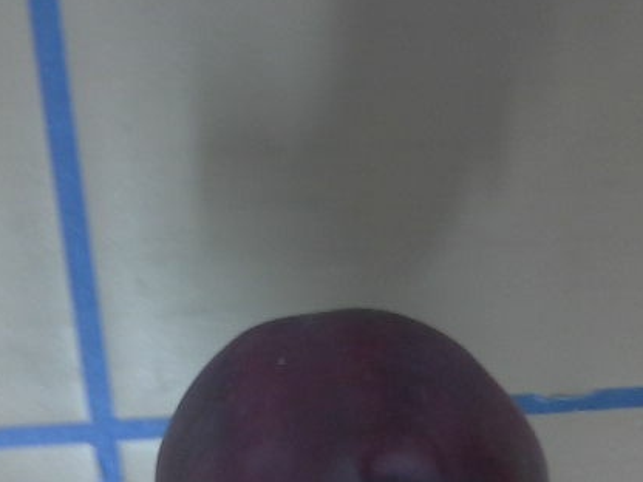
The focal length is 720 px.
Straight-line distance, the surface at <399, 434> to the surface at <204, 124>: 16 centimeters.
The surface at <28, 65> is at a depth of 24 centimeters.
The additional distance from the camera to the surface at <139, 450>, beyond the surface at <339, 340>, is 14 centimeters.
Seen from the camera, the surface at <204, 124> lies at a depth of 25 centimeters.
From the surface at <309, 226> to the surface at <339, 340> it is 13 centimeters.
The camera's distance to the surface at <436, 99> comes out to 25 centimeters.
